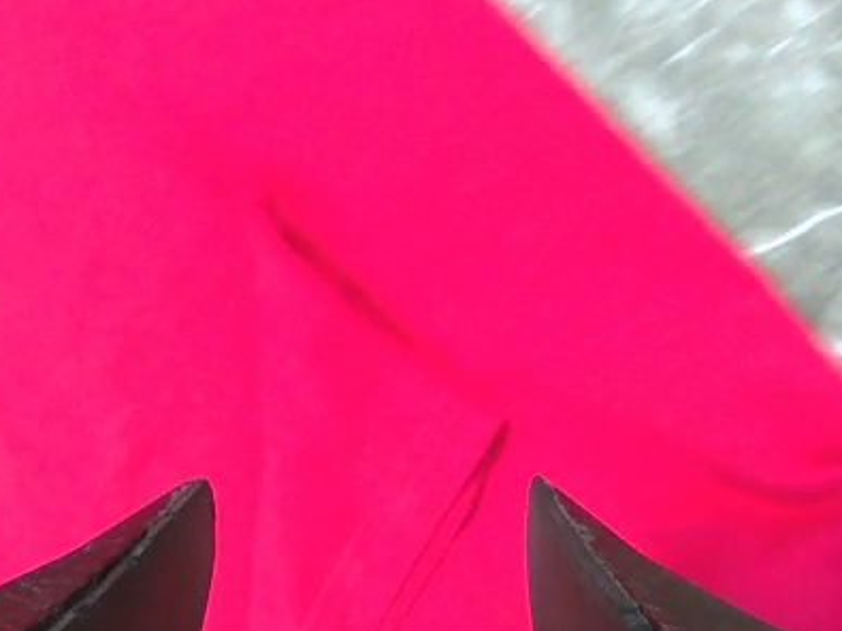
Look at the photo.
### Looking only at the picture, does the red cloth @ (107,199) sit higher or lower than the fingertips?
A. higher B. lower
A.

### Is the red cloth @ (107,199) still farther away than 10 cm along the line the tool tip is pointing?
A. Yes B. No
A.

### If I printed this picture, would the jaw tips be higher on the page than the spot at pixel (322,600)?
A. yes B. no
A.

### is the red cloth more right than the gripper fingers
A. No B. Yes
A.

